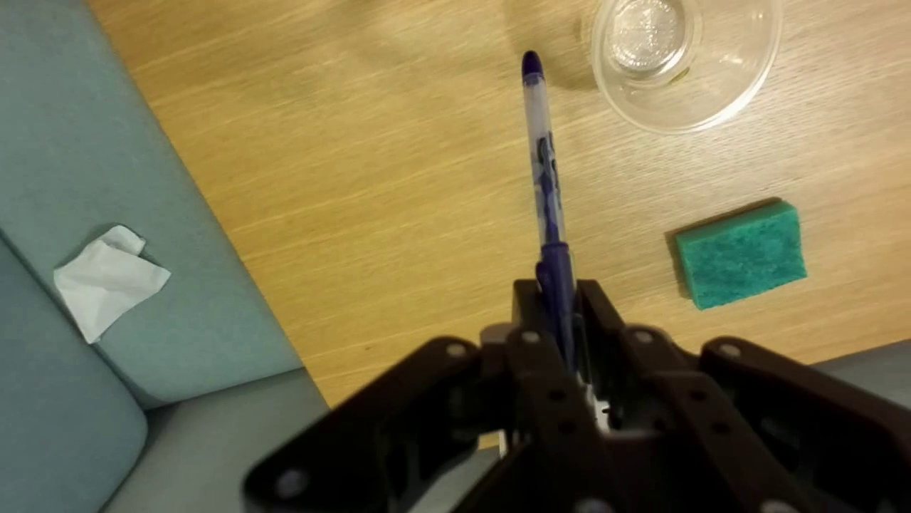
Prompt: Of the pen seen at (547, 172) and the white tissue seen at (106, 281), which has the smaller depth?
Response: the pen

